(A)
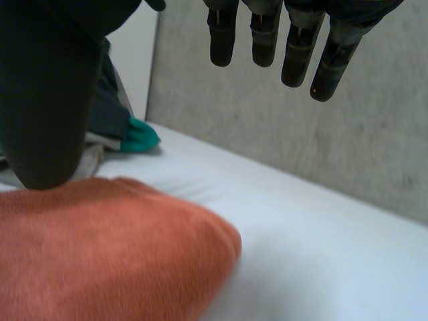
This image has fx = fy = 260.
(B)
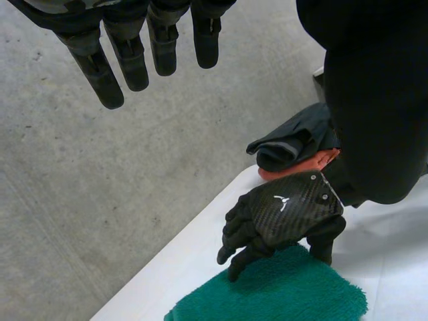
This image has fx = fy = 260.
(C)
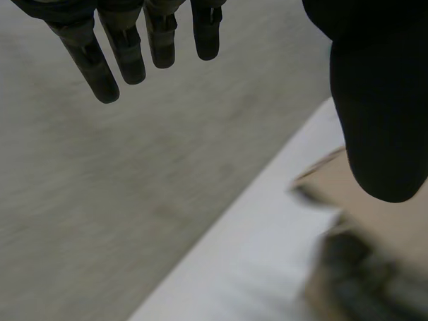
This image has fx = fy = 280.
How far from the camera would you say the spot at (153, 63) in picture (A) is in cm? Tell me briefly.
It's roughly 89.5cm from the lens.
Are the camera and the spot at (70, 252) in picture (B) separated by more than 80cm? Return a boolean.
False
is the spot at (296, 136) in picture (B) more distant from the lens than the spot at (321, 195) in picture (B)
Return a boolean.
True
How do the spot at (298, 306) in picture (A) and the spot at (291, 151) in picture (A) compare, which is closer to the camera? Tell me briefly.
The spot at (298, 306) in picture (A) is the nearer one.
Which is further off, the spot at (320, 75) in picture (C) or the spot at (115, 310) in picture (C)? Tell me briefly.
Probably the spot at (320, 75) in picture (C).
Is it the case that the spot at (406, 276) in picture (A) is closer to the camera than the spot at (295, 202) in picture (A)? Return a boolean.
True
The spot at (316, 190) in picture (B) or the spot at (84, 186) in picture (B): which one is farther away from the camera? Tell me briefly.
The spot at (84, 186) in picture (B) is the more distant one.
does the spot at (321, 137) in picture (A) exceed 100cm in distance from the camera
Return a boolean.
False
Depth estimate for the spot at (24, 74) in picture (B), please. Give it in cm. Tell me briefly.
Depth: 58.6cm.
